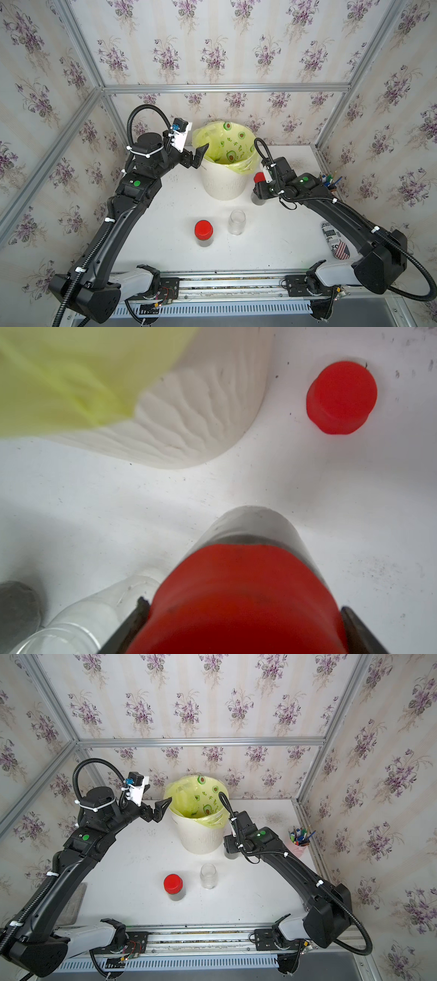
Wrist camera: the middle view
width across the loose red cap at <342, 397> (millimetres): 66
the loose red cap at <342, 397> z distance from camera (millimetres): 262
